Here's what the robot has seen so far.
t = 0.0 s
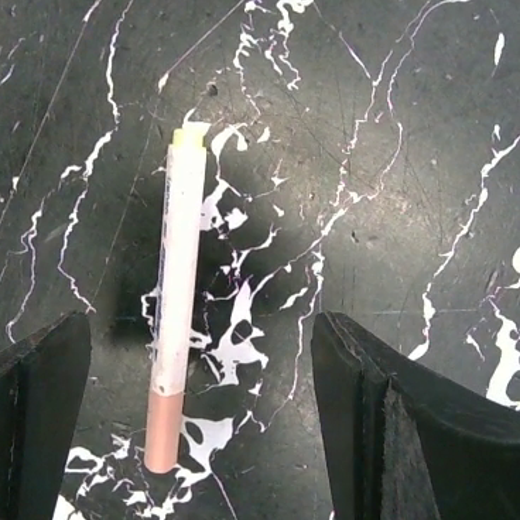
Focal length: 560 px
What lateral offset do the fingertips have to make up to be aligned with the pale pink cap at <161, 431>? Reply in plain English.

Seen from the wrist camera, the pale pink cap at <161, 431> is offset from the fingertips by 0.017 metres left.

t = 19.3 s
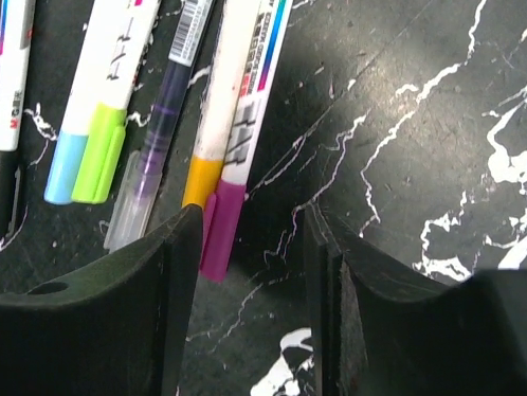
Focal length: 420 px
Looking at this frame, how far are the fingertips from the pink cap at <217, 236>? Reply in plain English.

The separation between the fingertips and the pink cap at <217, 236> measures 0.021 metres.

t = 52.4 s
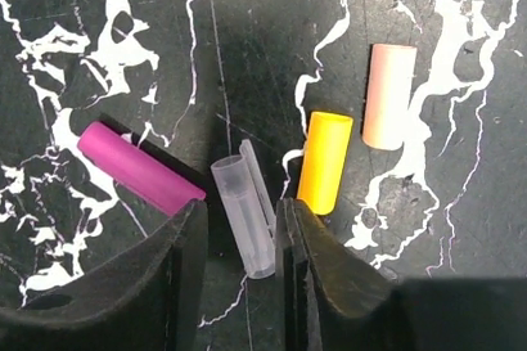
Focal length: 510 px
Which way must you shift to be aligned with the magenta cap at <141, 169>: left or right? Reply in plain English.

Measured against the claw, the magenta cap at <141, 169> lies left.

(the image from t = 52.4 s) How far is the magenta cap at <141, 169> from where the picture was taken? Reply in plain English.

The photo places the magenta cap at <141, 169> at a depth of 0.156 metres.

